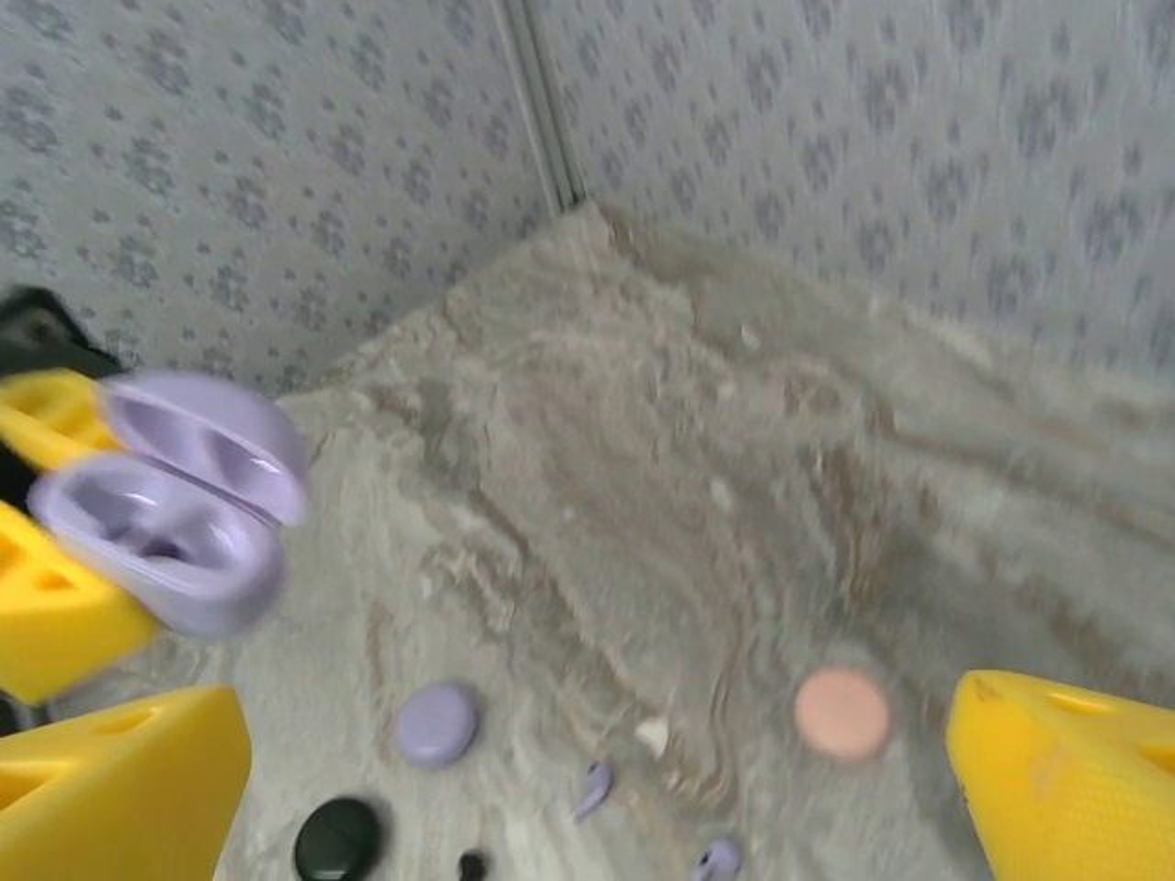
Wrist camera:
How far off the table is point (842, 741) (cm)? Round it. around 2 centimeters
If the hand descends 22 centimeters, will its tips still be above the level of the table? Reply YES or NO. YES
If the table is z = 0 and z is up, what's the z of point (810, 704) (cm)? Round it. around 2 centimeters
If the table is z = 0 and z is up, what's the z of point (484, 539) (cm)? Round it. around 0 centimeters
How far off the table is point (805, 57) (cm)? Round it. around 19 centimeters
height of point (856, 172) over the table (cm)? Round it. around 10 centimeters
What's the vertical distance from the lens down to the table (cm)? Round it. around 41 centimeters
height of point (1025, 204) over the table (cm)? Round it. around 10 centimeters
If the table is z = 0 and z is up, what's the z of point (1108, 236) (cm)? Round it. around 9 centimeters
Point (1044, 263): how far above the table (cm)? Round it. around 6 centimeters
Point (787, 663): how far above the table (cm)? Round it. around 0 centimeters
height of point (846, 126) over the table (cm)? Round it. around 14 centimeters
